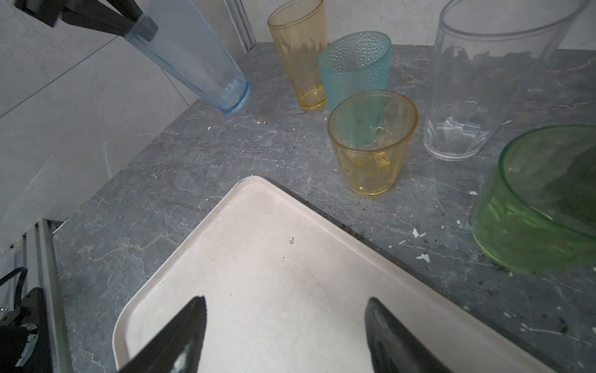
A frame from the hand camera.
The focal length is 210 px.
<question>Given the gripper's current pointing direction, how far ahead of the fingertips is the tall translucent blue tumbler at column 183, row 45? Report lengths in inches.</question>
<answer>8.1 inches.</answer>
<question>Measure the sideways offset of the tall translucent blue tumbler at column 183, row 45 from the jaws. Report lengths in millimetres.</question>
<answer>Left: 107 millimetres.</answer>
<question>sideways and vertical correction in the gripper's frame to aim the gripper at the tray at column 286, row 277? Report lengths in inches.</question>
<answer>Right: 0.2 inches and down: 4.2 inches.</answer>
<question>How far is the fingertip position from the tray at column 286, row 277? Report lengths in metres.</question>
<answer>0.153 metres.</answer>
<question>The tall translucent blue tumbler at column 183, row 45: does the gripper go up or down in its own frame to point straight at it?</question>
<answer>Up.</answer>
